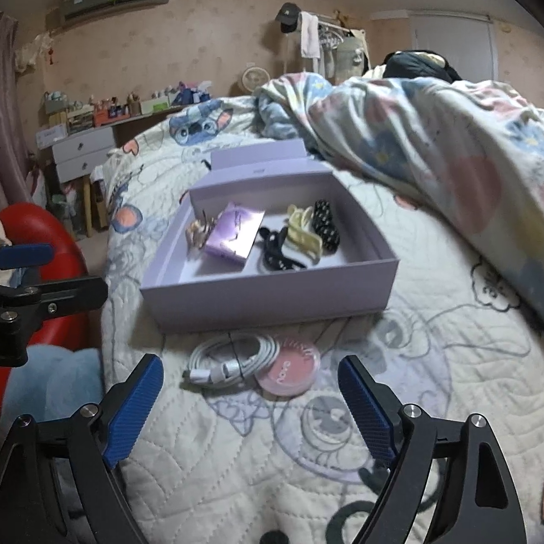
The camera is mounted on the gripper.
Input: If the round pink compact were picked up and set down right beside the purple card pack, would it have moved mostly toward the camera or away from the camera?
(a) away from the camera
(b) toward the camera
Output: a
Input: Would pulling the dresser to the left bring it closer to the centre of the photo?
(a) no
(b) yes
Output: a
Input: From the camera's view, the dresser is on which side of the purple card pack: left or right?
(a) right
(b) left
Output: b
Input: Pulled directly away from the camera, would the dresser lead the way ahead of the round pink compact?
(a) no
(b) yes
Output: b
